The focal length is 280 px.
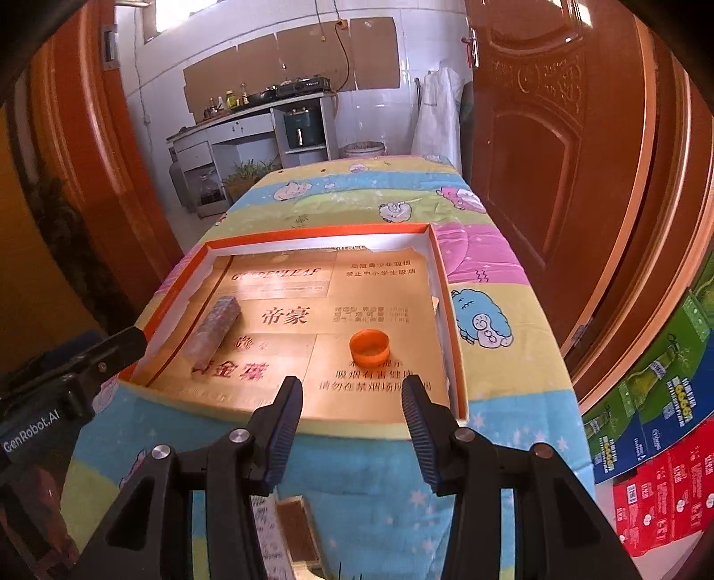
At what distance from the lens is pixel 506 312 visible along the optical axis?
0.772ft

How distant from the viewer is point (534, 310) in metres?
0.233

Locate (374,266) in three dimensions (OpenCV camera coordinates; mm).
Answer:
(22, -49, 296)

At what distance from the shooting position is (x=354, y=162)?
613 millimetres

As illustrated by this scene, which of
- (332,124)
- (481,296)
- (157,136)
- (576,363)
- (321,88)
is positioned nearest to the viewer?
(481,296)

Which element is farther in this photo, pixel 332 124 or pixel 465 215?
pixel 332 124

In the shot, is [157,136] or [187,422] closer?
[187,422]

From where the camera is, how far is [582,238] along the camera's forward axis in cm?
43.3

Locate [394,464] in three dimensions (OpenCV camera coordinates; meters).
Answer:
(0.026, 0.100, 0.157)

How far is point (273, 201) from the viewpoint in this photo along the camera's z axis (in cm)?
49.4

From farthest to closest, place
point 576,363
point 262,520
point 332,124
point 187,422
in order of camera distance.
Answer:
point 332,124 → point 576,363 → point 187,422 → point 262,520

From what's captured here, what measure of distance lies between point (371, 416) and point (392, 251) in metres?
0.199

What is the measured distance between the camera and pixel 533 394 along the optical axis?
6.88 inches

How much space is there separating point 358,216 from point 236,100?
2183mm

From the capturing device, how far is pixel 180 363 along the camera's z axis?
0.726 feet

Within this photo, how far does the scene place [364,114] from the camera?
1702 millimetres

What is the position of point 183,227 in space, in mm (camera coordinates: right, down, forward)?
(-1439, -710, 1897)

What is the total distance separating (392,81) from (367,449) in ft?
7.476

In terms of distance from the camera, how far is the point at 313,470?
6.26 inches

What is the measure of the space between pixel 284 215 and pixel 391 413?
37.6cm

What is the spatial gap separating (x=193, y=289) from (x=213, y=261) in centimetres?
5.7

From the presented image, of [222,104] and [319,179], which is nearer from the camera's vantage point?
[319,179]

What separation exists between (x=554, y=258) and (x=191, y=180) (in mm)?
2353
